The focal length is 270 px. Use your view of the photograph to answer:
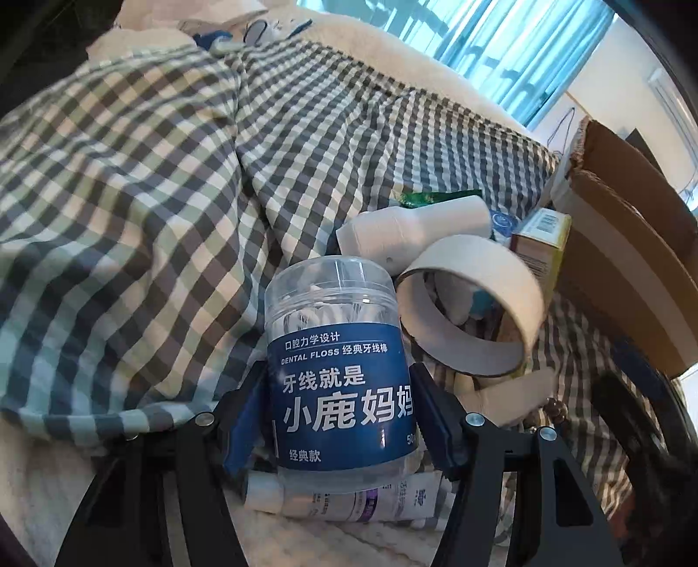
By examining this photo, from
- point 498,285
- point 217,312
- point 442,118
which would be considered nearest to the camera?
point 498,285

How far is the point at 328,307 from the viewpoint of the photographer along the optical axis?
0.091 m

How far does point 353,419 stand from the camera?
0.075 metres

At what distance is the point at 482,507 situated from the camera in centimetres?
4.1

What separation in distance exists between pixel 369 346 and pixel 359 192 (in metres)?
0.151

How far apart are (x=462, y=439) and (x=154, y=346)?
11.2cm

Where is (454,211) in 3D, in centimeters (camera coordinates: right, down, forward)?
(7.0, -5.4, 14.7)

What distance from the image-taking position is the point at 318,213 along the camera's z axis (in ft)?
0.561

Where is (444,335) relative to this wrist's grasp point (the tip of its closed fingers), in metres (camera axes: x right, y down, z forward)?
(0.067, -0.012, 0.028)

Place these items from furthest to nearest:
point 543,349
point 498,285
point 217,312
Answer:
point 543,349, point 217,312, point 498,285

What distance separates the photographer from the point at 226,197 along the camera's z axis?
0.389 feet

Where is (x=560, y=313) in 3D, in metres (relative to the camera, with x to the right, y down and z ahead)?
(0.233, 0.015, 0.211)

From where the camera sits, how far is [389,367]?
3.36 inches

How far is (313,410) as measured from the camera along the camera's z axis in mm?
78

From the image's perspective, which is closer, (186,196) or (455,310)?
(186,196)

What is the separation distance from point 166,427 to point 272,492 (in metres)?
0.051

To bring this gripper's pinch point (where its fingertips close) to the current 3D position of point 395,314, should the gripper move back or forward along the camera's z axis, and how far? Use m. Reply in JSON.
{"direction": "back", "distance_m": 0.031}

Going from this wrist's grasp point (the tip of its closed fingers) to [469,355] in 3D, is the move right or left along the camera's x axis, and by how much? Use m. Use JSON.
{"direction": "right", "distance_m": 0.079}

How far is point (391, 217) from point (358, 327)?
0.281ft

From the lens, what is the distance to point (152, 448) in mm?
60

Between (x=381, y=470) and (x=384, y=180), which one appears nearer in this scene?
(x=381, y=470)

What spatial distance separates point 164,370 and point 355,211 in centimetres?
15.9

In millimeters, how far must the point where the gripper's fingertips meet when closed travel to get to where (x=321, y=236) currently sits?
83

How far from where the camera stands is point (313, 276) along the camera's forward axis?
9.7cm

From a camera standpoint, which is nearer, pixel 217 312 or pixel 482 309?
pixel 217 312

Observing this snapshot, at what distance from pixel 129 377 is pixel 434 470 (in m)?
0.164

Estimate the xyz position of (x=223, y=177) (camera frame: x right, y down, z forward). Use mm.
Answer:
(-60, -63, 120)
